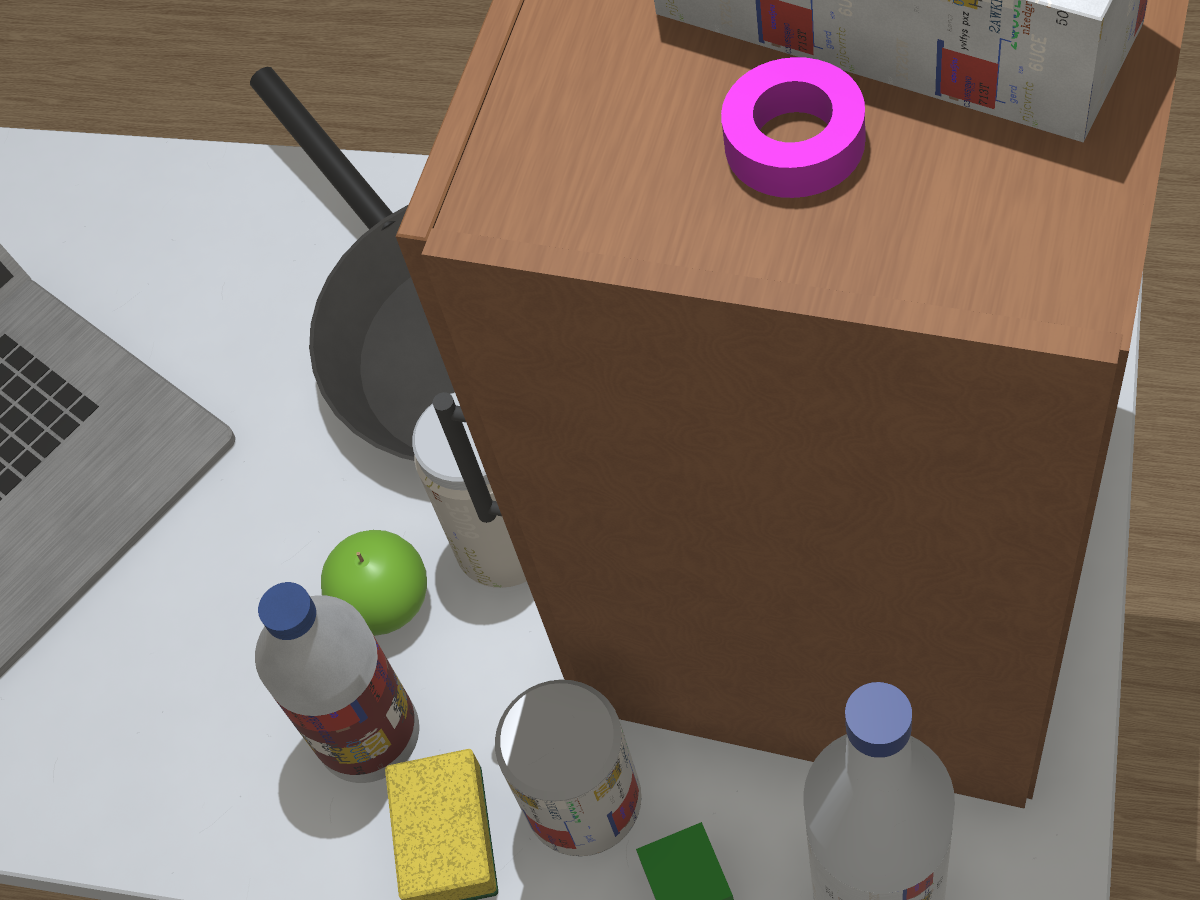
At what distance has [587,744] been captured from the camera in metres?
1.029

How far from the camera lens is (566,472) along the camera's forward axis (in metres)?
0.869

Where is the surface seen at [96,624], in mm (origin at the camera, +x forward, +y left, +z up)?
(1239, 347, -120)

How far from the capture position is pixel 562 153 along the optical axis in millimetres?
752

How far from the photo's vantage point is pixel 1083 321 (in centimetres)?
67.7

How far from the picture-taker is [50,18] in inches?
103.65

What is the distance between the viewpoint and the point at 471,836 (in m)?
1.092

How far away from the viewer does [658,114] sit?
755 mm

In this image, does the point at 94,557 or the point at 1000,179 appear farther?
the point at 94,557

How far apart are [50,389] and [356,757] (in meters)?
0.408

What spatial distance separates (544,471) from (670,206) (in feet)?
0.622

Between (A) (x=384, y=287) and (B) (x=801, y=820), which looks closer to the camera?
(B) (x=801, y=820)

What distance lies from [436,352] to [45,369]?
296mm

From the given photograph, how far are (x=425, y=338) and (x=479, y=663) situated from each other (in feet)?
0.866

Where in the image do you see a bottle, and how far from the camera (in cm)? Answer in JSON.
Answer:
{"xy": [878, 806], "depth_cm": 86.5}

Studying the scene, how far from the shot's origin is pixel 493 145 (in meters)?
0.759

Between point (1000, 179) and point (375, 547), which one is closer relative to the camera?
point (1000, 179)

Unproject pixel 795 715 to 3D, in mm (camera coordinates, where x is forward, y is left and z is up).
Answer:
(1061, -115, -157)
